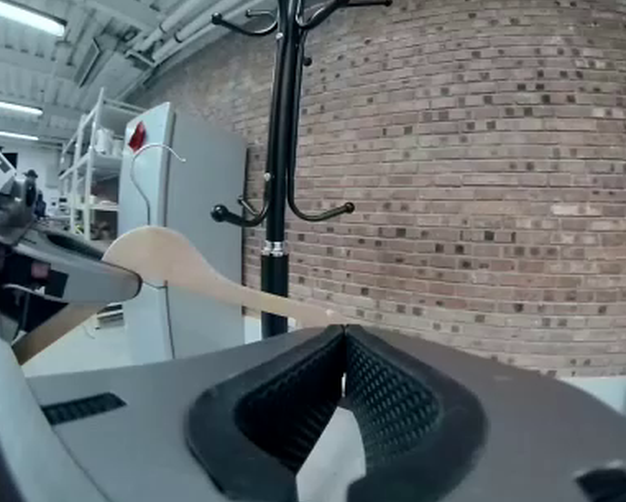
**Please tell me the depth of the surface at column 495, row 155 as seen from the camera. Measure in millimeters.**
Maybe 812 mm.

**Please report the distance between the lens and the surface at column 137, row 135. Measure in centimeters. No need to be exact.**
Roughly 107 cm.

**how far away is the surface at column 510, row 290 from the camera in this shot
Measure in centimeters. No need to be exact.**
Somewhere near 86 cm.

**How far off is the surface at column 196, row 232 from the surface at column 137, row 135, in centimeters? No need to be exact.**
Straight line: 59 cm.

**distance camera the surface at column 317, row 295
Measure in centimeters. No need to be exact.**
I'd estimate 137 cm.

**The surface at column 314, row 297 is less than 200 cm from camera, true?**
Yes.

